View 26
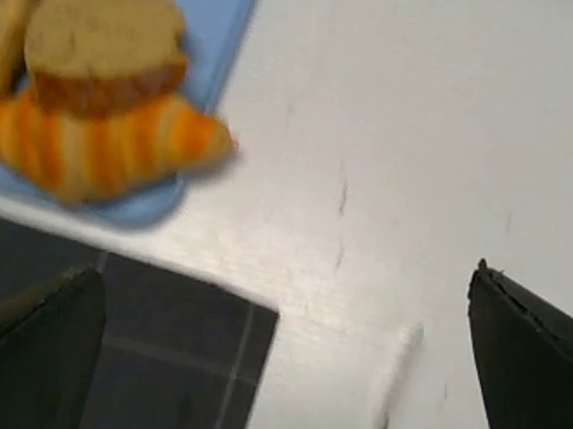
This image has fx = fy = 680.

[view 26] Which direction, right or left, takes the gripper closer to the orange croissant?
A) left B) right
A) left
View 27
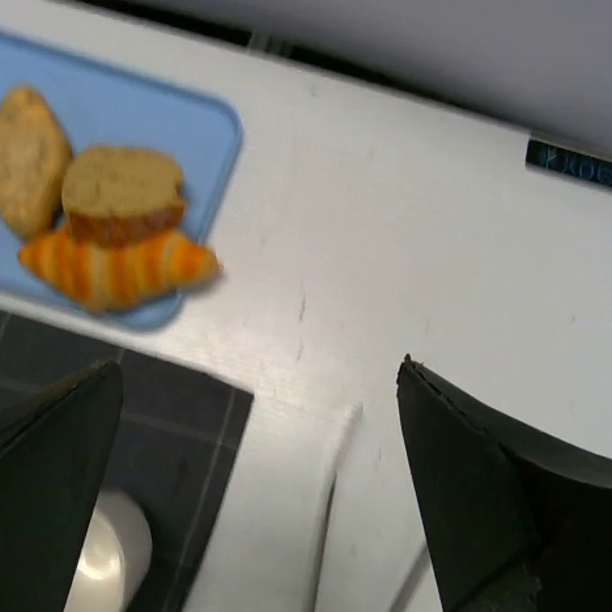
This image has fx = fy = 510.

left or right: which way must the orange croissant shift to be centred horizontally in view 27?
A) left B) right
B) right
